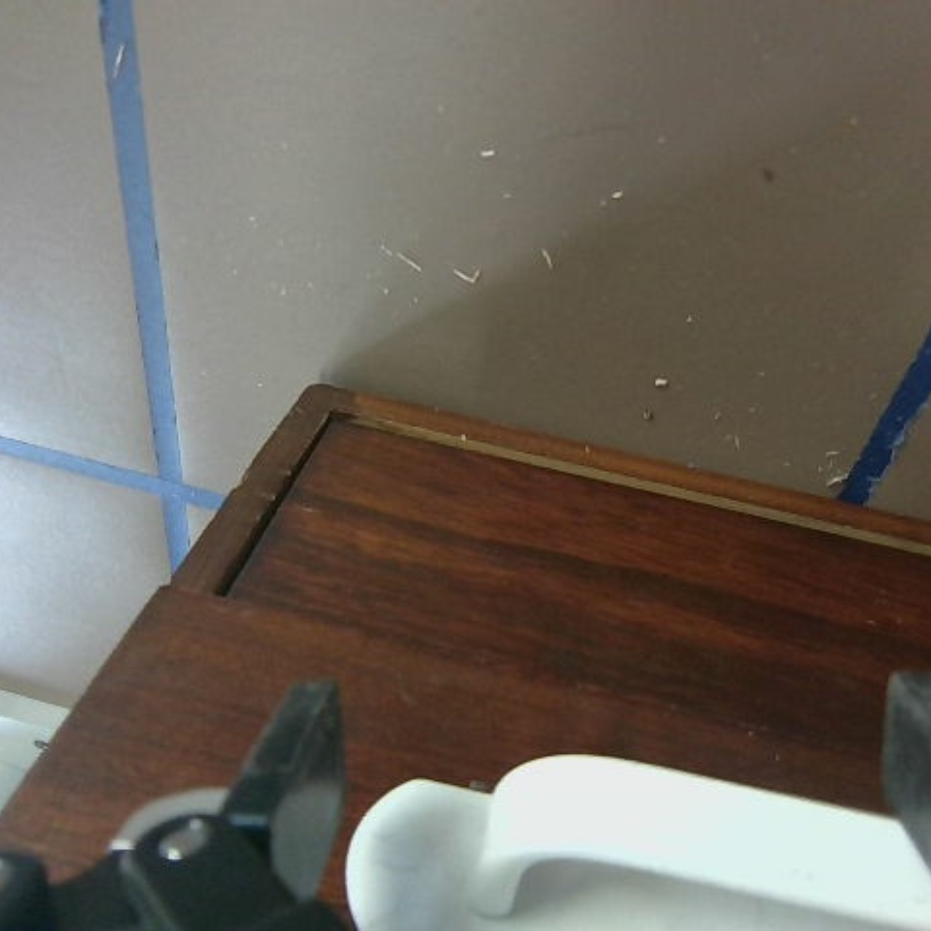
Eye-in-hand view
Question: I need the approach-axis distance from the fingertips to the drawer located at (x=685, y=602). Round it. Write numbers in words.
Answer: ten centimetres

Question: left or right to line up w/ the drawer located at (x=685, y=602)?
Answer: right

